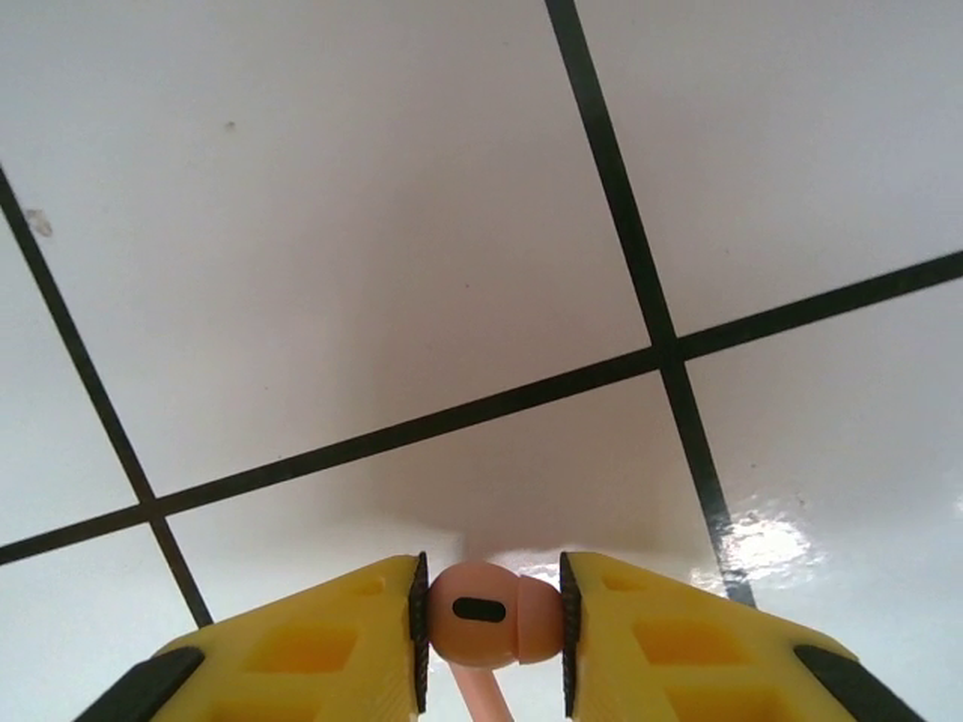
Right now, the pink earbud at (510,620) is 0.6 cm from the gripper tips.
